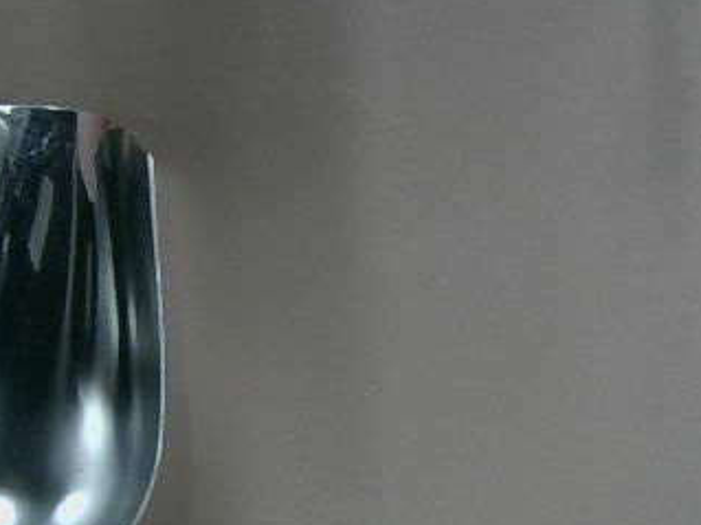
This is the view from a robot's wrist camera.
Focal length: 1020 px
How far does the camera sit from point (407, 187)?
31.7 cm

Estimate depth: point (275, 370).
32.0 cm

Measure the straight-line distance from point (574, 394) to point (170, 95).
15.7 cm

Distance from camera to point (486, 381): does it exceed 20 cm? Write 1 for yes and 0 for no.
1

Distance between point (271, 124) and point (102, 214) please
5.8 cm

